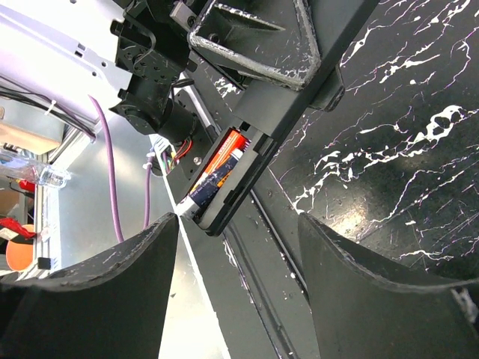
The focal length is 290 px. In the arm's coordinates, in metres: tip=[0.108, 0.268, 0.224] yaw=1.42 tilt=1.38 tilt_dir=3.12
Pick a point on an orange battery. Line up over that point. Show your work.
Orange battery: pixel (235, 141)
Spot straight below the gripper: (238, 220)
Error right in the image ≈ 0.011 m
Error up in the image ≈ 0.034 m
Image right, in the arm's axes = (cos(yaw), sin(yaw)) = (cos(1.42), sin(1.42)) = (0.150, 0.989)
Image up, in the arm's axes = (-sin(yaw), cos(yaw)) = (-0.989, 0.150)
Move = error right * image right + error up * image up = 0.011 * (0.150, 0.989) + 0.034 * (-0.989, 0.150) = (-0.032, 0.016) m
Target = tip + move = (0.108, 0.268) + (-0.032, 0.016) = (0.076, 0.284) m
Distance to move = sqrt((-0.032)^2 + 0.016^2) = 0.036 m
Already lined up (within 0.02 m)? 0.036 >= 0.02, so no
